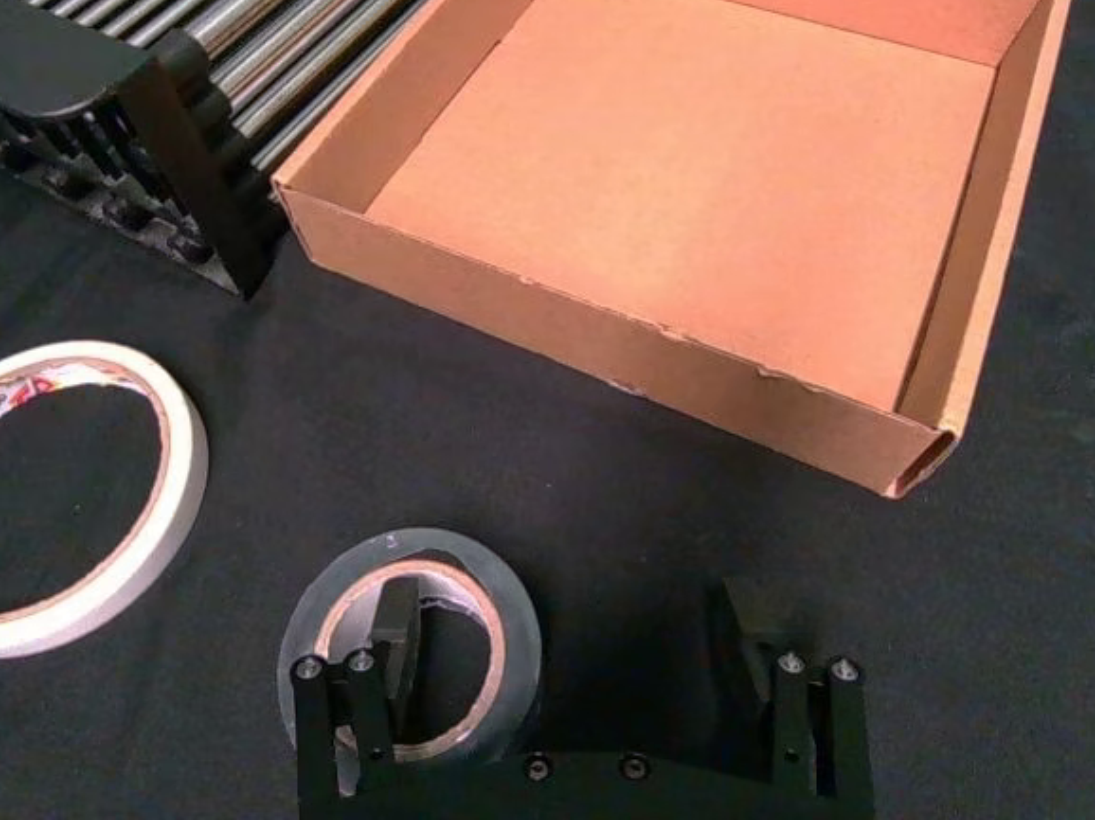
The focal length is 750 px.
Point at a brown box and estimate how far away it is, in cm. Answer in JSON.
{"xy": [705, 156], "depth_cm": 27.2}
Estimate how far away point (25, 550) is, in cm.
20.9
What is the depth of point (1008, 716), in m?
0.174
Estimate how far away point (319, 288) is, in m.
0.250
